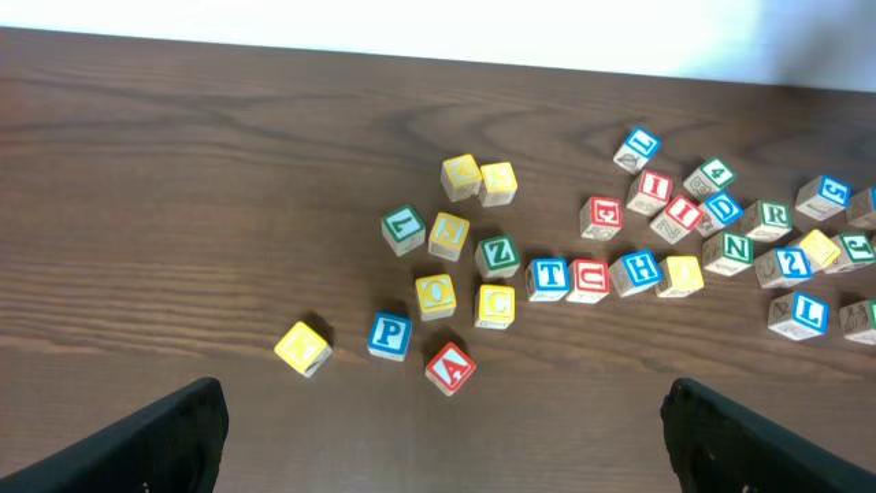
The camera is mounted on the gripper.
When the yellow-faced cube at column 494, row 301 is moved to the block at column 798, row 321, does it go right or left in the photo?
Right
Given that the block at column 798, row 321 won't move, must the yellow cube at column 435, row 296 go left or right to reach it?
Right
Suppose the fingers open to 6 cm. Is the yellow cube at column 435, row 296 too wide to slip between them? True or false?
False
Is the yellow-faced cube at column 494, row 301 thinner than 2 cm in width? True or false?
False
